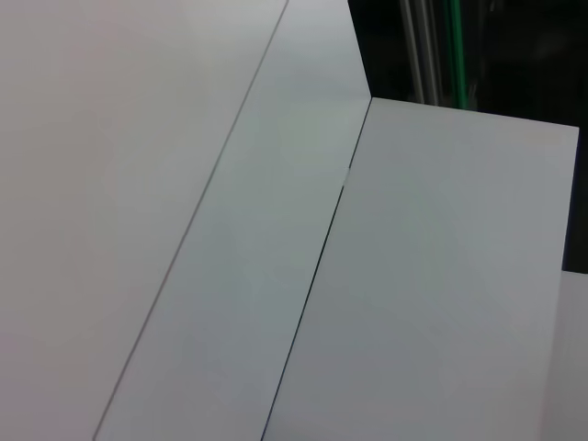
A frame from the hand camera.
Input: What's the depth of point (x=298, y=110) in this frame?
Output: It's about 33.9 in away.
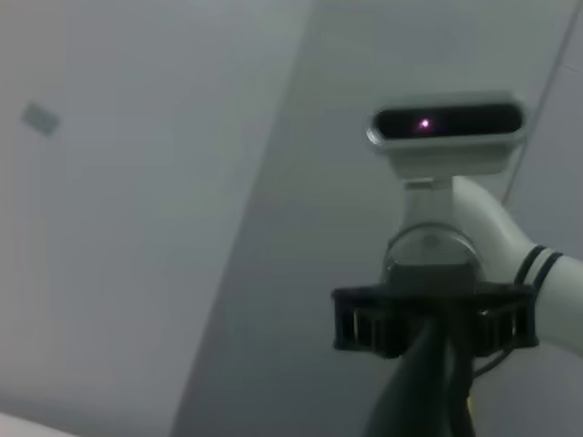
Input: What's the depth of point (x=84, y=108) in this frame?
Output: It's about 34.8 in away.
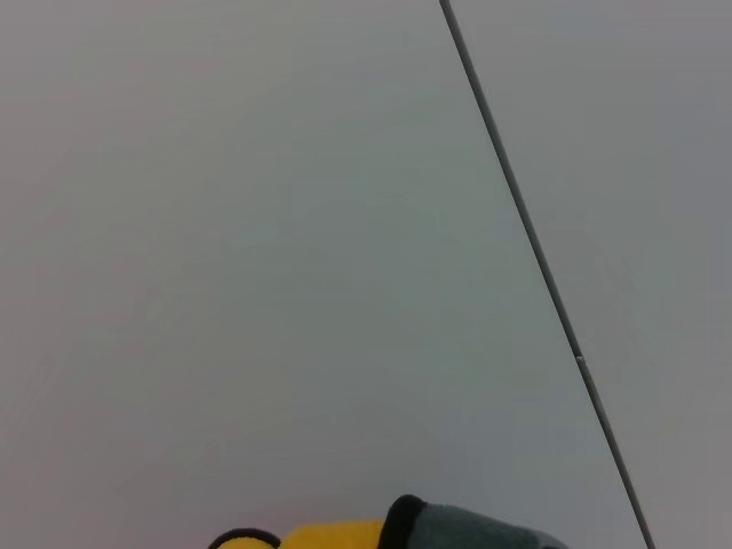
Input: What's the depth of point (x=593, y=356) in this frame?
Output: It's about 14.4 in away.
